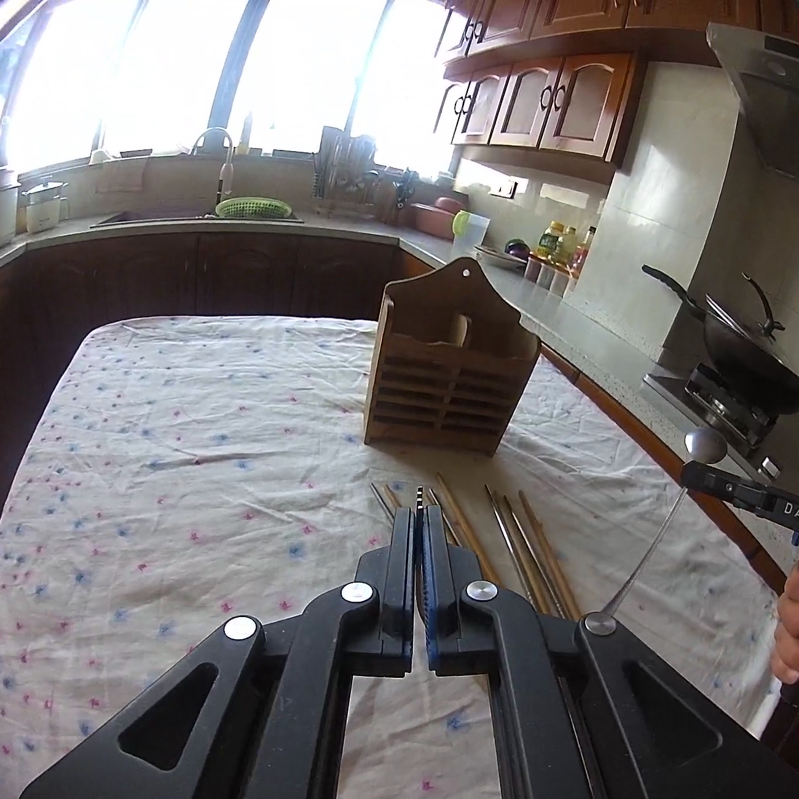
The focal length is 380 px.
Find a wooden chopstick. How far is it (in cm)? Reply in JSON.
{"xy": [554, 573], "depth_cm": 30.0}
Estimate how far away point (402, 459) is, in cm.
37.8
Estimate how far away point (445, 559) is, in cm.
9.4
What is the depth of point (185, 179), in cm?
116.6
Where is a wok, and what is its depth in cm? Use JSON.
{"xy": [724, 337], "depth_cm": 56.8}
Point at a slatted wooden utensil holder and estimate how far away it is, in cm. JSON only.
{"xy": [455, 359], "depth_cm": 34.1}
